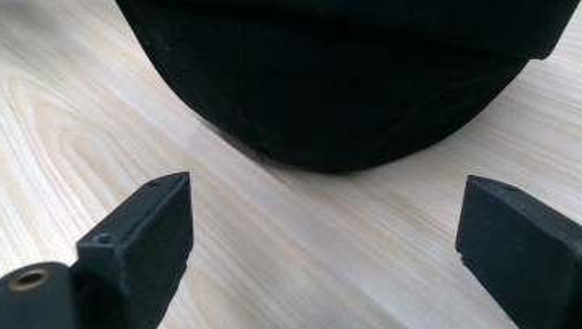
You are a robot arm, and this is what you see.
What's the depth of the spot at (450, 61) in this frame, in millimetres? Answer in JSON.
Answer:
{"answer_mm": 109}
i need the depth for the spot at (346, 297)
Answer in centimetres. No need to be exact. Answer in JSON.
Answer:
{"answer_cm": 13}
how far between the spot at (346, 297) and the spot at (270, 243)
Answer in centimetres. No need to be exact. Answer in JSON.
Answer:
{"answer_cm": 4}
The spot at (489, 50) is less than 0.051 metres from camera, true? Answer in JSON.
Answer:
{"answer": false}
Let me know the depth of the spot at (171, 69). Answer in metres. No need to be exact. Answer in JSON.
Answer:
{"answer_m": 0.14}
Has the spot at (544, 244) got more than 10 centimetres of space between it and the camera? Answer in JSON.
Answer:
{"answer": false}
